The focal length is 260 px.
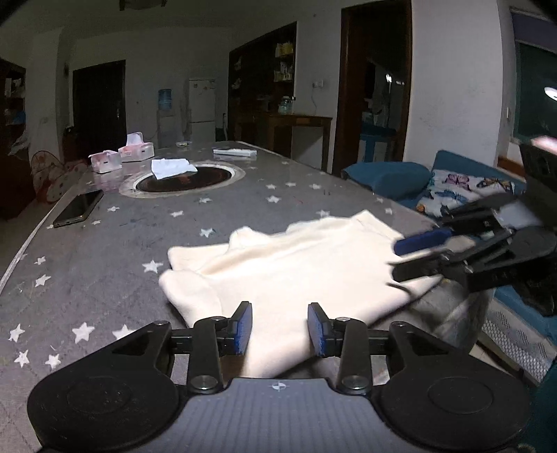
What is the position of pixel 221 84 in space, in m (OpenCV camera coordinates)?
(-1.124, -3.099, 4.222)

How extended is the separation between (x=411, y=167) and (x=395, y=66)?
279.6 cm

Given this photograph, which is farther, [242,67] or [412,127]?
[242,67]

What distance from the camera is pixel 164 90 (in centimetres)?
377.8

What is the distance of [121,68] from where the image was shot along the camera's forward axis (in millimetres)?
3150

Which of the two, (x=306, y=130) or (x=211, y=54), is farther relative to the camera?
(x=211, y=54)

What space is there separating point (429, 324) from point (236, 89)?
5.067 meters

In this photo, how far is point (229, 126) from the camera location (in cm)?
442.7

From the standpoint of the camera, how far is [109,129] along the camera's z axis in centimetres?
357.7

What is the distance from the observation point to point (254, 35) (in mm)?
3185

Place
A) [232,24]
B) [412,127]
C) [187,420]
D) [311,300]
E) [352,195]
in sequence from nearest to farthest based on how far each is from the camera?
[187,420]
[311,300]
[352,195]
[412,127]
[232,24]

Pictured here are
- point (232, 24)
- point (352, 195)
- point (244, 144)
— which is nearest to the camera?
point (352, 195)

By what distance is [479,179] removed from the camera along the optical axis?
1.201 metres

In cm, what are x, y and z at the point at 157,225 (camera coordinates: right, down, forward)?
(-17.7, -2.7, 34.3)

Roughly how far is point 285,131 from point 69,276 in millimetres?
3354

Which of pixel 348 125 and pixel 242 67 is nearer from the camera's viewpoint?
pixel 348 125

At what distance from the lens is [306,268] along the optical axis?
23.3 cm

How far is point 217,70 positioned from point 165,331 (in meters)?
5.336

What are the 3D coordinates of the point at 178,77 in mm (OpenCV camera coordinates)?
(-1866, -3076, 3775)

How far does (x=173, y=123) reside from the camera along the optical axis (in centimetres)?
415.3

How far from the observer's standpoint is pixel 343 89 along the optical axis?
2.200m

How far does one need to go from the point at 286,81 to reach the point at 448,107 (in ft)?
7.587

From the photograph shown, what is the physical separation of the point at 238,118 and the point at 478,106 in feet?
7.822
